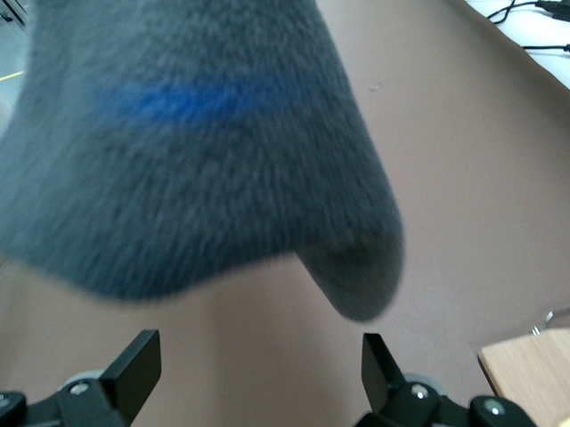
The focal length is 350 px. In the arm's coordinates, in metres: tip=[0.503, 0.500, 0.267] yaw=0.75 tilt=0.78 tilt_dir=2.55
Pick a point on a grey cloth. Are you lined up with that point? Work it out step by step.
Grey cloth: at (184, 144)
Where the gripper would land if it went straight down: (264, 340)
Gap right in the image ≈ 0.000 m
Gap up in the image ≈ 0.033 m
Image right, in the arm's axes = (cos(yaw), sin(yaw)) = (cos(0.75), sin(0.75)) = (0.732, 0.682)
Image up, in the arm's axes = (-sin(yaw), cos(yaw)) = (-0.682, 0.732)
Move = gap right × image right + gap up × image up = 0.000 × (0.732, 0.682) + 0.033 × (-0.682, 0.732) = (-0.023, 0.024) m
New position = tip + move = (0.503, 0.500) + (-0.023, 0.024) = (0.480, 0.524) m
Distance to move = √((-0.023)² + 0.024²) = 0.033 m
Lined up (within 0.02 m)? 0.033 ≥ 0.02, so no
